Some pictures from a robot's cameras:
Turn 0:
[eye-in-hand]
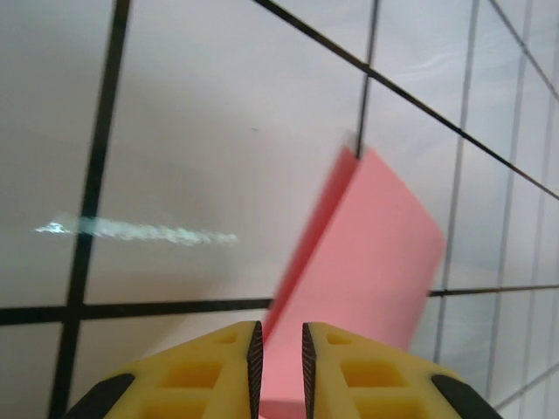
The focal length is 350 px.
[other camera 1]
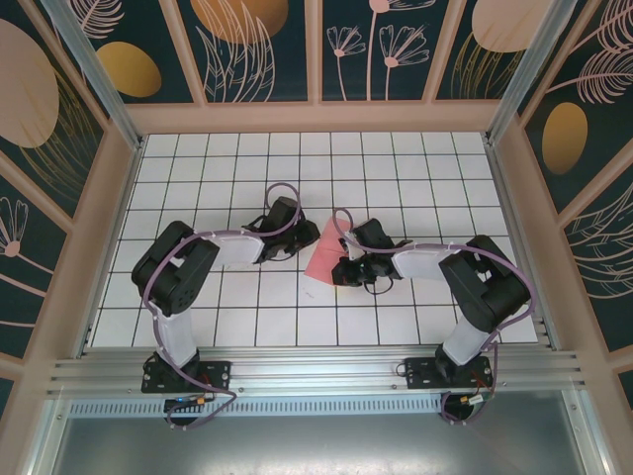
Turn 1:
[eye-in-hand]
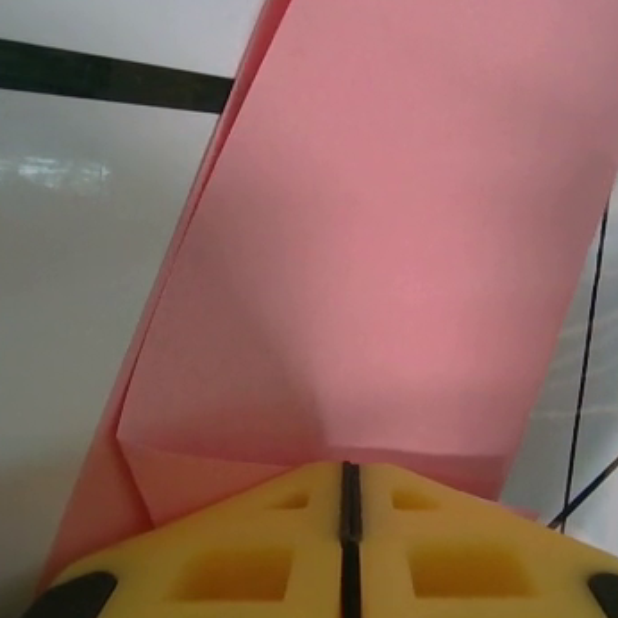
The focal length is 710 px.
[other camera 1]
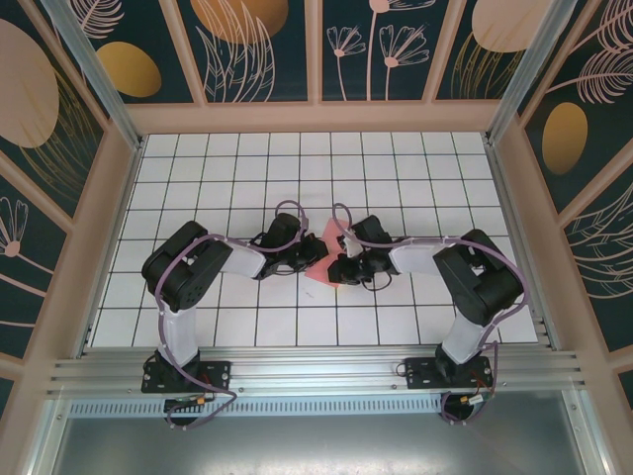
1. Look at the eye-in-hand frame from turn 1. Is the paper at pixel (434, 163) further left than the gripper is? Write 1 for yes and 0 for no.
0
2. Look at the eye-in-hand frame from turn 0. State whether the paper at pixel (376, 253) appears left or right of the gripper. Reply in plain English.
In the photo, the paper at pixel (376, 253) is found to the right of the gripper.
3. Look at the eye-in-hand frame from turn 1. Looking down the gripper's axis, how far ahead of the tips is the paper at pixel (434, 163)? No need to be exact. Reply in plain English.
Along the gripper's pointing direction, the paper at pixel (434, 163) lies ahead of the fingertips by 0.04 m.
